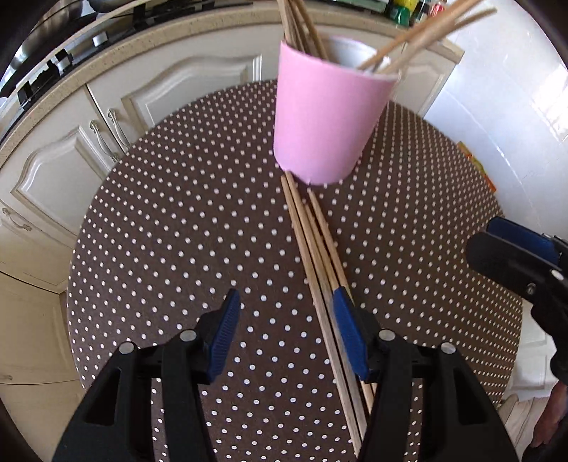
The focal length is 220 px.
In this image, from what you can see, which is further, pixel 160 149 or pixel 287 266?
pixel 160 149

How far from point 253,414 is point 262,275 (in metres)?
0.102

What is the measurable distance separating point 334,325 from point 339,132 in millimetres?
128

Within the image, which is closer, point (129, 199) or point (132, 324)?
point (132, 324)

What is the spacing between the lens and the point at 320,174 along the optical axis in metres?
0.171

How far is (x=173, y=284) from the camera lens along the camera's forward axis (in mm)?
140

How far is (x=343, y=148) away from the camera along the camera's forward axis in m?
0.143

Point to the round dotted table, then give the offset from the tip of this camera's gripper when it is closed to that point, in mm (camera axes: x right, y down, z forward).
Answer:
[177, 231], offset (-84, -40, 25)

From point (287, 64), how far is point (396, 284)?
174 mm

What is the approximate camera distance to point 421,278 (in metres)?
0.160

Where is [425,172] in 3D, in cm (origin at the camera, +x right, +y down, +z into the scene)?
(16.0, -7.4, 20.6)

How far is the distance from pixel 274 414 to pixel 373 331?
9.9cm

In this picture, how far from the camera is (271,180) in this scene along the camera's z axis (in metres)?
0.179

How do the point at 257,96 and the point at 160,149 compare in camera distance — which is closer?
the point at 160,149

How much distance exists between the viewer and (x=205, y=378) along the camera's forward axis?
6.3cm

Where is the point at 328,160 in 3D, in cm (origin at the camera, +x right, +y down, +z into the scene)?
(3.2, -5.8, 15.4)

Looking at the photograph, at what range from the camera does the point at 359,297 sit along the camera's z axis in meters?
0.150

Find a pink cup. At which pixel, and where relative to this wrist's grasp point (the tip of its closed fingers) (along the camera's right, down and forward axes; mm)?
[323,120], offset (23, -107, -10)

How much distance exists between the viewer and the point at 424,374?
0.060m
